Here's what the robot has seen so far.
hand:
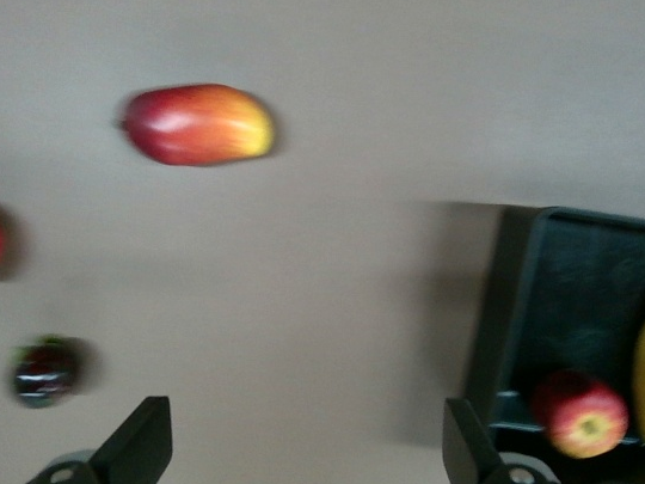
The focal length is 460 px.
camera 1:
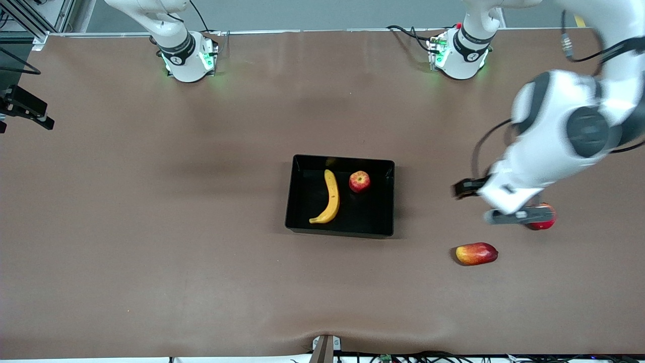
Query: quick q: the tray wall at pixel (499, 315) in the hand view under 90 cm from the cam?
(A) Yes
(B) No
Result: A
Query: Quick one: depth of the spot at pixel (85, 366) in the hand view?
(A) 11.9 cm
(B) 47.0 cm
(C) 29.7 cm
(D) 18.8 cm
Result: B
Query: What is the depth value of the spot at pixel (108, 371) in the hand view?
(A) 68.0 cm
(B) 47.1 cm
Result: B
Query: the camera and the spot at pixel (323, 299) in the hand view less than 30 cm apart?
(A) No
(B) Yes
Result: A
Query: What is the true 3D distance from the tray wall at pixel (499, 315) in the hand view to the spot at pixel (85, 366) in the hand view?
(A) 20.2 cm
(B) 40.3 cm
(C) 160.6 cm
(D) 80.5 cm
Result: B
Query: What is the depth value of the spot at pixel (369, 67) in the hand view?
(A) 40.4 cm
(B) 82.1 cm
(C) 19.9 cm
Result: A
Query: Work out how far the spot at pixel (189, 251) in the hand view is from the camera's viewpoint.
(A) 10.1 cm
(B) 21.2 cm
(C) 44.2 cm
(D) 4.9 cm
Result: C
